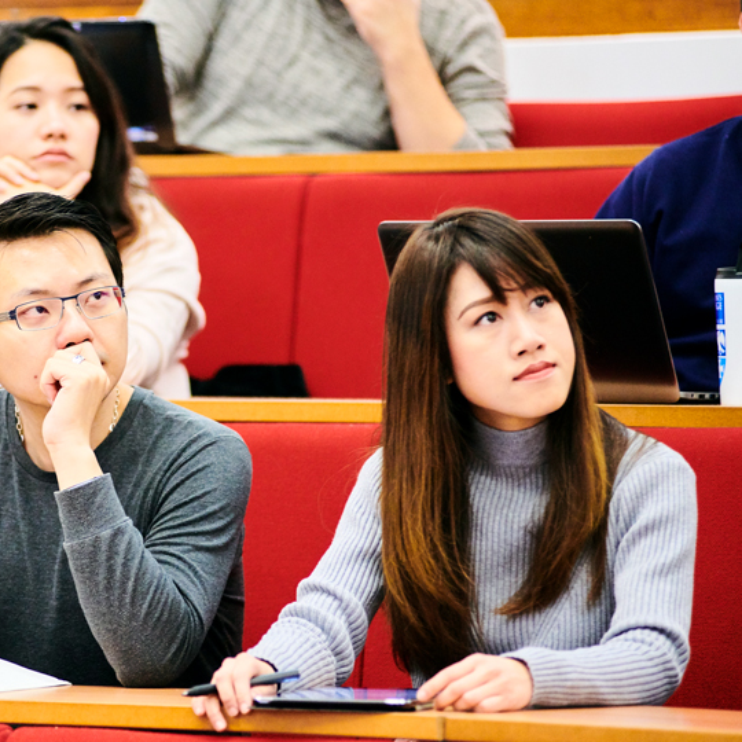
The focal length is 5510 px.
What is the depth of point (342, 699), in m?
5.756
